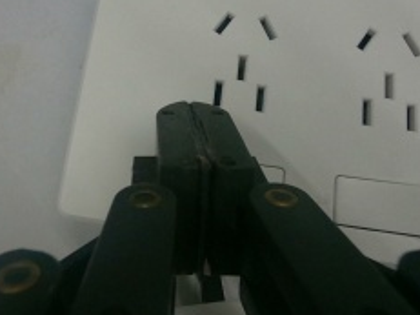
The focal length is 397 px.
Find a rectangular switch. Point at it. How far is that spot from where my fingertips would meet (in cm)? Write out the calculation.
Where the fingertips would meet: at (186, 135), depth ≈ 11.2 cm
Rectangular switch: at (390, 205), depth ≈ 11.1 cm
Ahead = object depth − fingertip depth = 11.1 − 11.2 = -0.1 cm
Right of the fingertips ≈ 5.7 cm
Down from the fingertips ≈ 2.0 cm
Distance = √(ahead² + right² + down²) = √((-0.1)² + 5.7² + 2.0²) = 6.0 cm
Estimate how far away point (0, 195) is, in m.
0.143
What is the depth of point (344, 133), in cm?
11.7
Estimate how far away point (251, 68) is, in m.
0.123
